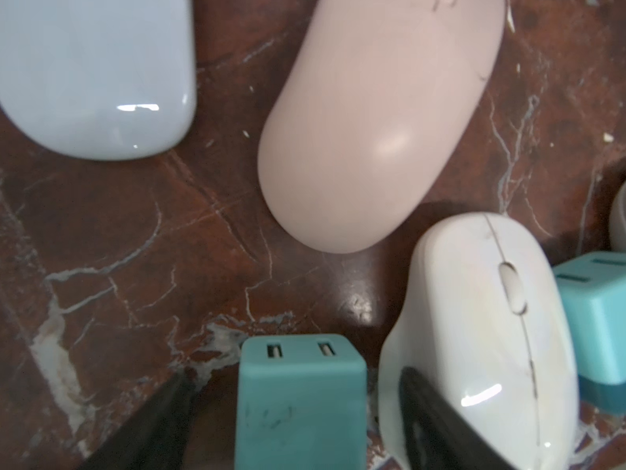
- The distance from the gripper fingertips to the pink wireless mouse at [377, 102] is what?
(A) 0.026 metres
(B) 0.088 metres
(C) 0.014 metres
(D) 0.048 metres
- B
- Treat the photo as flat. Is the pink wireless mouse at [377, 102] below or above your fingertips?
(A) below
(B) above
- B
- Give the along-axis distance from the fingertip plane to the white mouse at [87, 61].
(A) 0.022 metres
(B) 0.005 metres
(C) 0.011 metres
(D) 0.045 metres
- A
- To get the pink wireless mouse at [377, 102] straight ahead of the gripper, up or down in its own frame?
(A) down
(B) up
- B
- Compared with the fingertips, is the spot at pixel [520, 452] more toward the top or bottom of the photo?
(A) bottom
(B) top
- A
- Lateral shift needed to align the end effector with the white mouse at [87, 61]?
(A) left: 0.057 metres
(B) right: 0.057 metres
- A
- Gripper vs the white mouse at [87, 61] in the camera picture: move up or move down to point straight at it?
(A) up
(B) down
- A
